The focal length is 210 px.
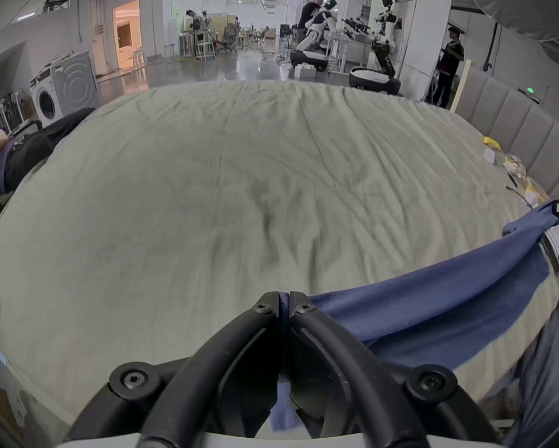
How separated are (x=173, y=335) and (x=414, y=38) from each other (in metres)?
3.916

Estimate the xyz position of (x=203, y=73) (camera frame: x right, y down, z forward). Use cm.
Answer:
(-140.5, -268.3, 299.1)

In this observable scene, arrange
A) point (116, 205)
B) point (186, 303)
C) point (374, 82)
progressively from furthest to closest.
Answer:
1. point (374, 82)
2. point (116, 205)
3. point (186, 303)

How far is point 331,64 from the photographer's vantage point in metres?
3.354

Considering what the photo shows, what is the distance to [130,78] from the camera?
3186 millimetres

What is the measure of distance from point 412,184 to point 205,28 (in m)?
6.157

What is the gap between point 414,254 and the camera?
26.5cm

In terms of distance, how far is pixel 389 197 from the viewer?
0.336 metres

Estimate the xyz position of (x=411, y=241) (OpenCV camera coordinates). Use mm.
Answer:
(201, 30, 280)

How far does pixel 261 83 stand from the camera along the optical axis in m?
0.752

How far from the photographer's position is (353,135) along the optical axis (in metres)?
0.474

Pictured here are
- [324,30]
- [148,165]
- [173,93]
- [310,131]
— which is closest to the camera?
[148,165]

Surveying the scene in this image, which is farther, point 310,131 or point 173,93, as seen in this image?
point 173,93

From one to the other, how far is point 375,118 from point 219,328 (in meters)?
0.703

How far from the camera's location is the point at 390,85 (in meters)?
2.128

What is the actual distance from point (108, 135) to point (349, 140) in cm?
67.1

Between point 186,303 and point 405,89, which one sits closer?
point 186,303

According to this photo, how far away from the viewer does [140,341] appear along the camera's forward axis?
172 millimetres

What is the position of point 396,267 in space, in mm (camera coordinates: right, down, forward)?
(155, 62, 250)

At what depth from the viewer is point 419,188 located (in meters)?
0.364

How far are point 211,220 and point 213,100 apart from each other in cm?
52.1

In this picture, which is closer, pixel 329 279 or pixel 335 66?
pixel 329 279

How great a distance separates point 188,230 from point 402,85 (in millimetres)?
3774
